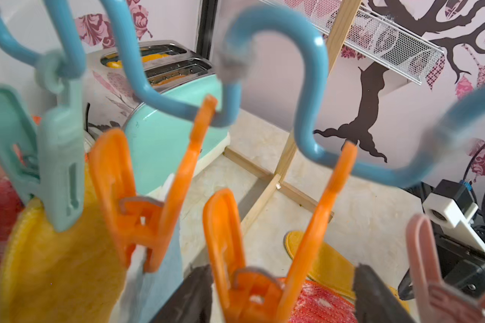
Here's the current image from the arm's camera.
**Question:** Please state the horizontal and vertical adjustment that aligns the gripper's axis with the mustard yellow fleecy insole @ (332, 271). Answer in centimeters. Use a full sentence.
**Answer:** To line the gripper up with the mustard yellow fleecy insole @ (332, 271) in its own frame, it should move 9.7 centimeters right and 31.7 centimeters down.

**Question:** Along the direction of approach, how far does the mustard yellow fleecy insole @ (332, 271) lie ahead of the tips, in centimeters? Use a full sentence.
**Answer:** Measured along the approach axis, the fingertips are short of the mustard yellow fleecy insole @ (332, 271) by 24.2 centimeters.

